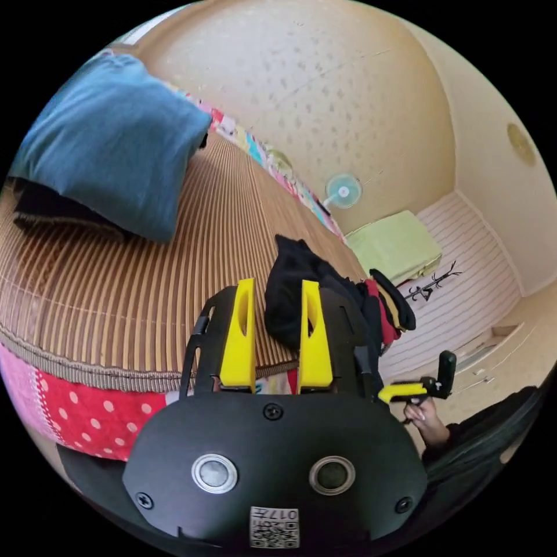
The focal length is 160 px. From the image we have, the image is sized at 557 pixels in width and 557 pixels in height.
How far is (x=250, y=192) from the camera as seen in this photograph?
475mm

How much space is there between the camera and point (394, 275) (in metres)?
2.120

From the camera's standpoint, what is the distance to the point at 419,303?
2070 mm

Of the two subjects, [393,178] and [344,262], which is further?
[393,178]

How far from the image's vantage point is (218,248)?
25.2 cm

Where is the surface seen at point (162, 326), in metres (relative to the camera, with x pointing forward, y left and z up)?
(0.134, 0.117, -0.042)

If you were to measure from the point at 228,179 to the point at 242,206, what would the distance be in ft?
0.393

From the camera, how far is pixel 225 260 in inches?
9.88

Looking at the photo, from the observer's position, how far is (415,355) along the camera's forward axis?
193.6cm

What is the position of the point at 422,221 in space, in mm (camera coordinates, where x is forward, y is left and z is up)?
(2164, -2569, 1148)

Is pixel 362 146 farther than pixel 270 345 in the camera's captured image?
Yes

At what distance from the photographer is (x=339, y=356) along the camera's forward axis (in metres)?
0.071

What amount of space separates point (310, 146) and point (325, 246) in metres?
1.319

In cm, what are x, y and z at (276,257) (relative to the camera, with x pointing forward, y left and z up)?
(39.1, 1.2, 6.6)

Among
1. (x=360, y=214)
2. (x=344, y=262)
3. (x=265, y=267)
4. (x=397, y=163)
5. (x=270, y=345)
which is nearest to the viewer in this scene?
(x=270, y=345)

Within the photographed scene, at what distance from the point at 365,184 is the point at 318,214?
1178mm

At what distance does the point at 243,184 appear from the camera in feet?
1.530

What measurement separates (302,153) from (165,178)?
1834mm

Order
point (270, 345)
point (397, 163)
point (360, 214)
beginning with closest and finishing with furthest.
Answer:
1. point (270, 345)
2. point (397, 163)
3. point (360, 214)

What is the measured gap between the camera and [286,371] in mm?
228

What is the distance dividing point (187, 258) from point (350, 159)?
211.9cm

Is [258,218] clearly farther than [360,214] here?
No

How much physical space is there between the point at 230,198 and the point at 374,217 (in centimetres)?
274.4
